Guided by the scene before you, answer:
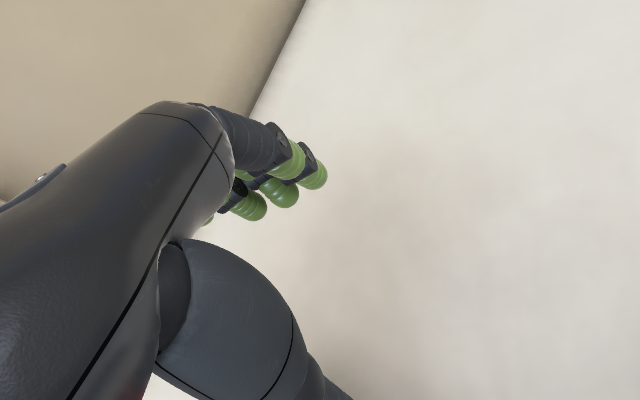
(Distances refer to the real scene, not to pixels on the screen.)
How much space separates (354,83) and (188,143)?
10.78 inches

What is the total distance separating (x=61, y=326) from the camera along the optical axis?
72 millimetres

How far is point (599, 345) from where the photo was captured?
22.0 centimetres

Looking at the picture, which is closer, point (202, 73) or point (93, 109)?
point (93, 109)

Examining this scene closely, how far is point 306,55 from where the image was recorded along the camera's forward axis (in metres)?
0.423

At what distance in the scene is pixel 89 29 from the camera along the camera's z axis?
334mm

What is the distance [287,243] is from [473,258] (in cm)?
13.4

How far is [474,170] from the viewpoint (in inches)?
11.40

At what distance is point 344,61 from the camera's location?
392 millimetres

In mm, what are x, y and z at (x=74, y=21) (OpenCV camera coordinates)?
(-162, -118, 326)

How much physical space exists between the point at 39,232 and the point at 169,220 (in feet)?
0.085

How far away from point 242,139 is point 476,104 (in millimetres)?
199

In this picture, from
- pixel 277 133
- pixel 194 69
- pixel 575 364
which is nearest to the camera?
pixel 277 133

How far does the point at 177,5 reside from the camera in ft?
1.233

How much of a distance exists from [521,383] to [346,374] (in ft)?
0.315

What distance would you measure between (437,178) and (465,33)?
10.8 cm

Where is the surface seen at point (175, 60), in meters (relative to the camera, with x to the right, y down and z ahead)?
(-0.112, -0.108, 0.384)

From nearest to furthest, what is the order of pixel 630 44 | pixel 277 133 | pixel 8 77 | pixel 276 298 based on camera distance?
pixel 276 298 → pixel 277 133 → pixel 630 44 → pixel 8 77

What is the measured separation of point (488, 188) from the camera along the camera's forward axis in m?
0.280

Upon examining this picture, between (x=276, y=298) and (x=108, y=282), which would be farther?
(x=276, y=298)

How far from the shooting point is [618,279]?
0.226 meters

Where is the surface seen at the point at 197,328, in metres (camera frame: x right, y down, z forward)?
(-0.024, 0.025, 0.095)

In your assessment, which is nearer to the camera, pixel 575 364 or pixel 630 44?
pixel 575 364
